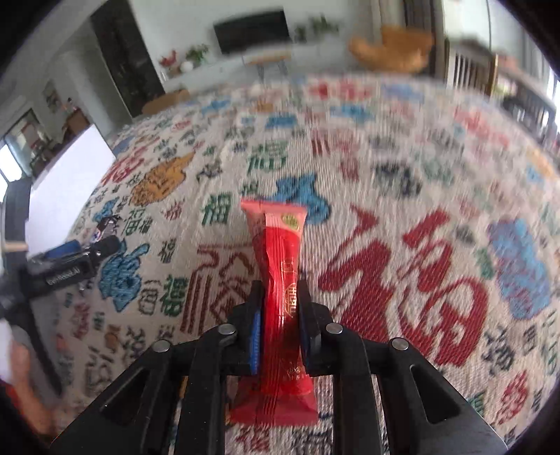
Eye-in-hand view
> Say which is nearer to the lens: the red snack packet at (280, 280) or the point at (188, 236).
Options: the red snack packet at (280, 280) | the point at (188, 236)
the red snack packet at (280, 280)
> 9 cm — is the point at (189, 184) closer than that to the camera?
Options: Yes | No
No
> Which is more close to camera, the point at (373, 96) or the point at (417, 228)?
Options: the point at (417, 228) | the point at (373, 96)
the point at (417, 228)
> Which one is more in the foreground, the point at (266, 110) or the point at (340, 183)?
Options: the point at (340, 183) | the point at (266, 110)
the point at (340, 183)
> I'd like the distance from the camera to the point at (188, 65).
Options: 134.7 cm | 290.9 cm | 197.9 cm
197.9 cm
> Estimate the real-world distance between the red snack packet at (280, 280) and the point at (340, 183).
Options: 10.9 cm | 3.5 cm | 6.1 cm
10.9 cm
